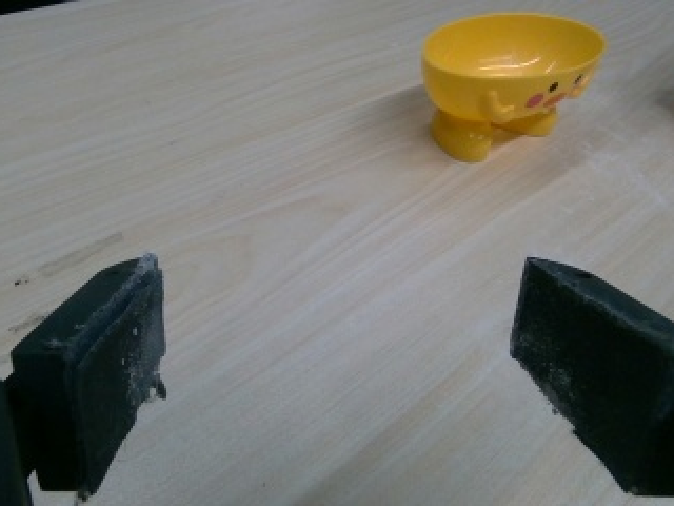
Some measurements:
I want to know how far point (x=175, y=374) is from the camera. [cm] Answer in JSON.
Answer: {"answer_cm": 17.7}
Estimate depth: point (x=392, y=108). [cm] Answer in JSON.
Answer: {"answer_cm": 32.4}
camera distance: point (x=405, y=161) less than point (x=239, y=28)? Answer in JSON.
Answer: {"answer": true}
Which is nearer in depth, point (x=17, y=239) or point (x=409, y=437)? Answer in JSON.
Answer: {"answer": "point (x=409, y=437)"}
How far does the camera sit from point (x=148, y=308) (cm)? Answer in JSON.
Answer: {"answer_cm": 8.3}
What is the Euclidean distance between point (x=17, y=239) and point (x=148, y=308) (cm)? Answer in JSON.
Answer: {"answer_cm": 17.9}
